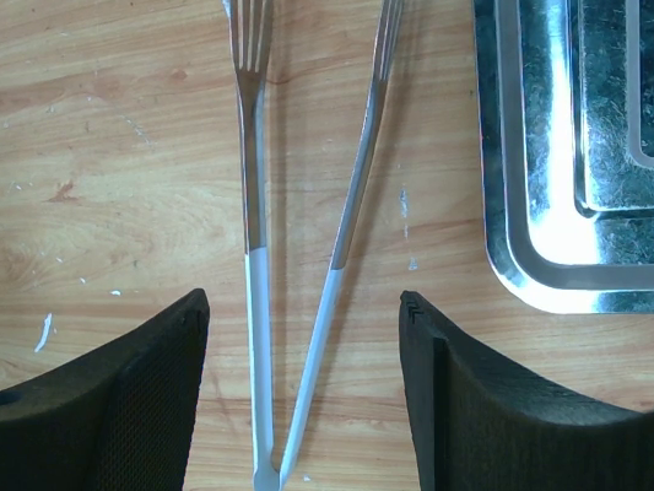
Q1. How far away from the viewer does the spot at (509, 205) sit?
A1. Depth: 249 millimeters.

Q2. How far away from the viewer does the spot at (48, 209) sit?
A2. Depth: 338 millimeters.

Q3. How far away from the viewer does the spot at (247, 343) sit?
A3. Depth: 313 millimeters.

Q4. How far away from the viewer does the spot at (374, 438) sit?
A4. Depth: 299 millimeters.

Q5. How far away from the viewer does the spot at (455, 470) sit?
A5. Depth: 86 millimeters.

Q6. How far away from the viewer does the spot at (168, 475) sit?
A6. Depth: 110 millimeters.

